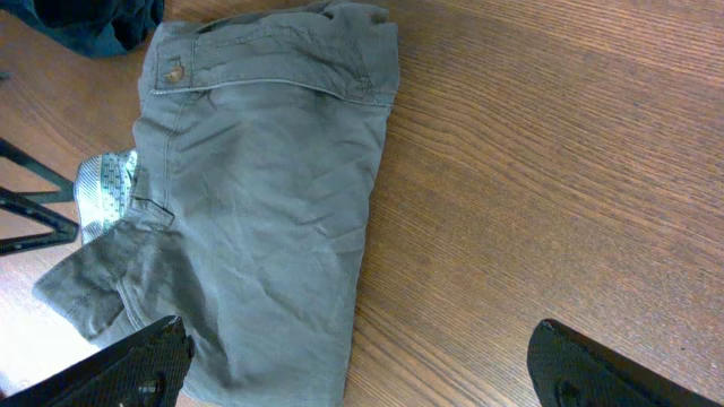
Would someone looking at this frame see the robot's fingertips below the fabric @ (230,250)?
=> yes
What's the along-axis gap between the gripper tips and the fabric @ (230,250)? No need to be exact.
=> about 0.16 m
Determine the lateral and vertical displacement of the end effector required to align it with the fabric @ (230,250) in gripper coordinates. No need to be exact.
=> 0.10 m left, 0.07 m down
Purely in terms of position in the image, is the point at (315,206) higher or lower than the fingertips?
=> higher
